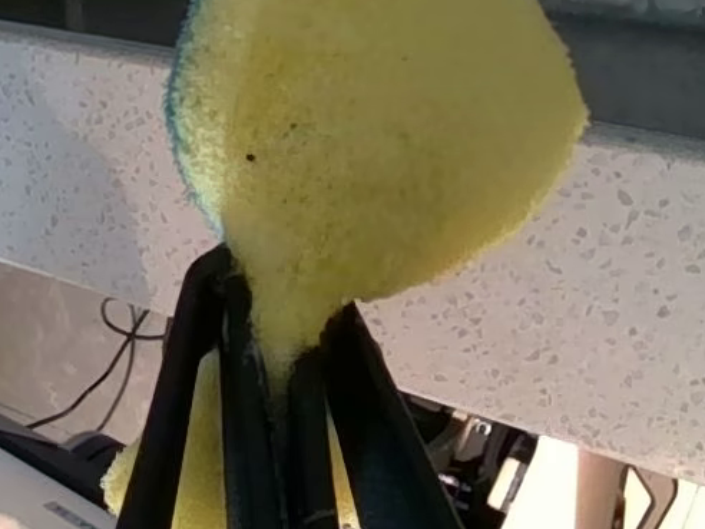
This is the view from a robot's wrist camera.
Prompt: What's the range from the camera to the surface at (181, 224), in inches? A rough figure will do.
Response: 14 inches.

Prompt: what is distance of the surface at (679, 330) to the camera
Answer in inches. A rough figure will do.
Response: 12 inches.

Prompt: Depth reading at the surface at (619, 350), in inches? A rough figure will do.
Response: 12 inches.

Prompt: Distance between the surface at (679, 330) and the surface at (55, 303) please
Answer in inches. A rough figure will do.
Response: 55 inches.

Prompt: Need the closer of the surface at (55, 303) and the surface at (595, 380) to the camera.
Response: The surface at (595, 380).

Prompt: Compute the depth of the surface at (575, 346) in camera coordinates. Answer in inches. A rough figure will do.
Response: 12 inches.

